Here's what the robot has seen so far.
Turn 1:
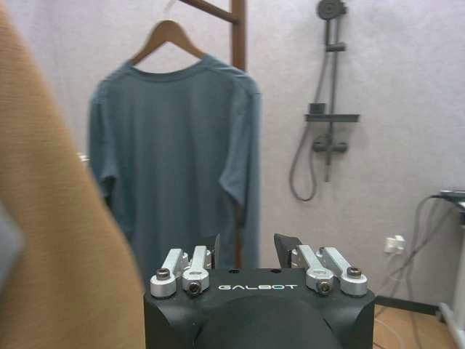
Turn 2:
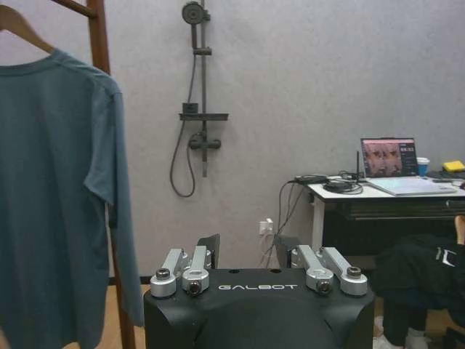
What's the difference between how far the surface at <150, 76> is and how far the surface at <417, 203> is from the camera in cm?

23

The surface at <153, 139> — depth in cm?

139

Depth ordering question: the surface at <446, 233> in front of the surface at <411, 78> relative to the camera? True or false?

True

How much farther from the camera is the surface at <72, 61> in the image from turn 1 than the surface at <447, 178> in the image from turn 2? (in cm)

33

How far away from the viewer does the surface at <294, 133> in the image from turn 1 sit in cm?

137

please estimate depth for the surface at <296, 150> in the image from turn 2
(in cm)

145

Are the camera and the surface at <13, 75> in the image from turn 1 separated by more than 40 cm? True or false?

False

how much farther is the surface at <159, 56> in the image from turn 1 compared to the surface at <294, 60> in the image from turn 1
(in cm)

20

